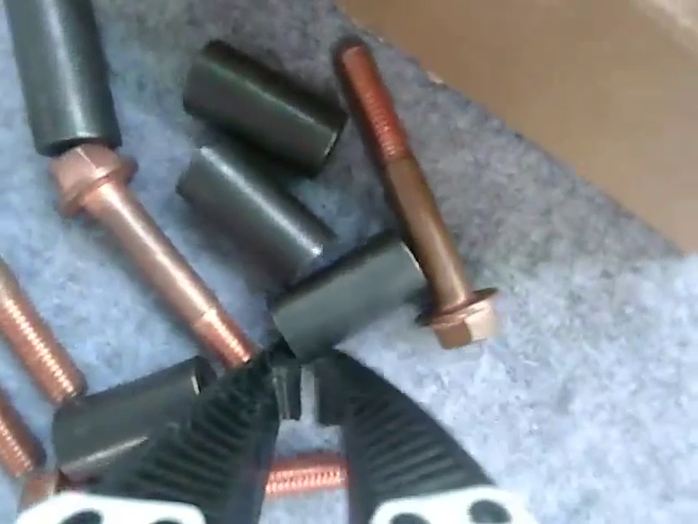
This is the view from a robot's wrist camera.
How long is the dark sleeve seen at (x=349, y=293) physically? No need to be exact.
Approx. 34 mm.
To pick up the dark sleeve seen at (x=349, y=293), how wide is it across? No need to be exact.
Approx. 16 mm.
